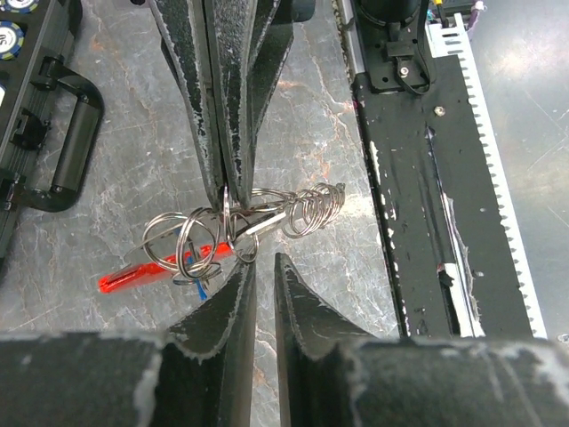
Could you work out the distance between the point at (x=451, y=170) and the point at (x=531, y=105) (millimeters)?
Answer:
approximately 116 millimeters
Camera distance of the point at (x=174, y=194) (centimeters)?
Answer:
approximately 38.1 centimeters
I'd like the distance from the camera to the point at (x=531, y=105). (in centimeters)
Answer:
approximately 41.1 centimeters
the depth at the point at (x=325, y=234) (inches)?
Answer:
approximately 14.9 inches
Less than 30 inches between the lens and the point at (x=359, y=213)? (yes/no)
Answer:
yes
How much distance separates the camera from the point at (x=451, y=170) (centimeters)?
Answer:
approximately 39.2 centimeters
